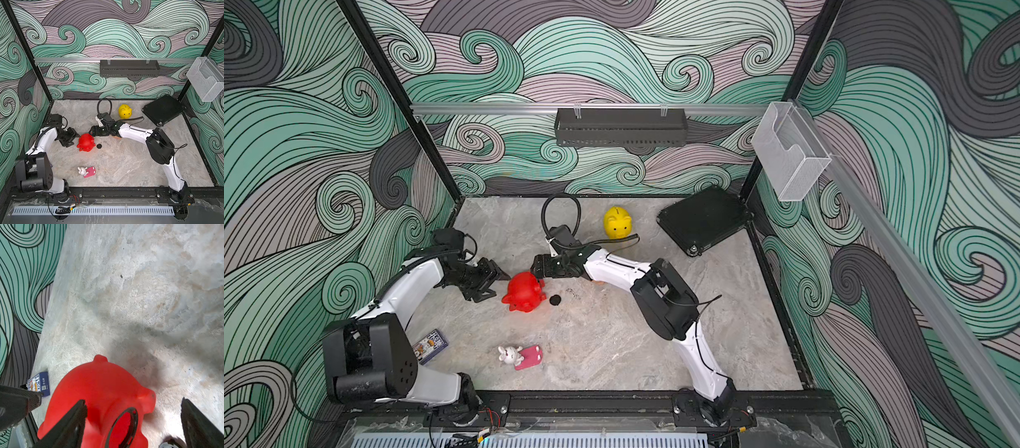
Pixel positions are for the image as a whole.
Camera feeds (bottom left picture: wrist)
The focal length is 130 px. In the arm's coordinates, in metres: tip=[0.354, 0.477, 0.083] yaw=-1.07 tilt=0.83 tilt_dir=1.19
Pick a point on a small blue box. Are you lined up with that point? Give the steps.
Small blue box: at (39, 384)
Where the gripper would land if lowered vertically: (164, 387)
Error right in the image: about -0.323 m
Error up in the image: about -0.036 m (as if seen from straight overhead; perspective puts the point's pixel above the landing spot)
Image right, in the arm's axes = (cos(yaw), sin(yaw)) = (cos(-1.07), sin(-1.07)) = (0.480, -0.877)
Image up, in the arm's axes = (-sin(yaw), cos(yaw)) = (0.877, 0.480)
Move = error right * image right + error up * image up = -0.323 * (0.480, -0.877) + (-0.036) * (0.877, 0.480) = (-0.187, 0.266) m
Target = tip + move = (0.354, 0.477) + (-0.187, 0.266) = (0.167, 0.743) m
Length of the move = sqrt((-0.187)^2 + 0.266^2) = 0.325 m
Lined up (within 0.02 m)? 0.325 >= 0.02, so no
